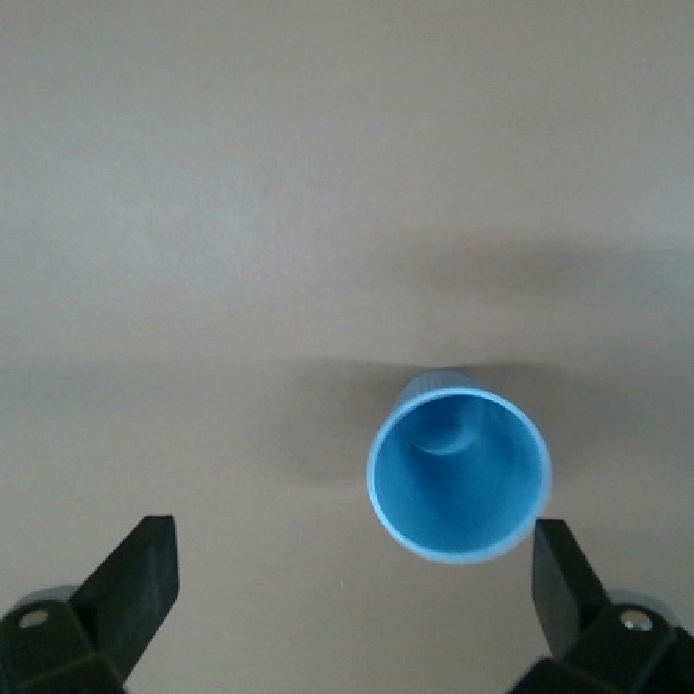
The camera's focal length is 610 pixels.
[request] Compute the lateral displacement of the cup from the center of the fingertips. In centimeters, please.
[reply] right by 4.9cm
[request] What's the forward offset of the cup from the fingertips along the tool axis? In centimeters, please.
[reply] 19.2cm
